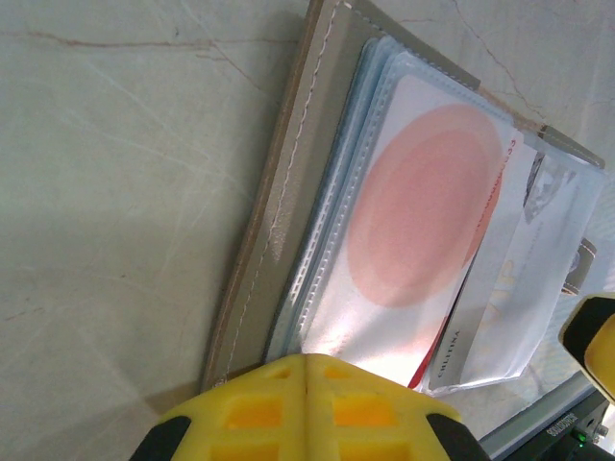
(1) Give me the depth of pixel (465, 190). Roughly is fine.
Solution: 10 cm
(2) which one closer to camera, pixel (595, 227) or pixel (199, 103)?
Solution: Pixel (199, 103)
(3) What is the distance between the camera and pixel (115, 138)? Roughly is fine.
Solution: 6 cm
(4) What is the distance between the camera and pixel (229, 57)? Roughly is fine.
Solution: 7 cm
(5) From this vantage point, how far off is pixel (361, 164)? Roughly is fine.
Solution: 8 cm
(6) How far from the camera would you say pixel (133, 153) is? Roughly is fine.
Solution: 6 cm
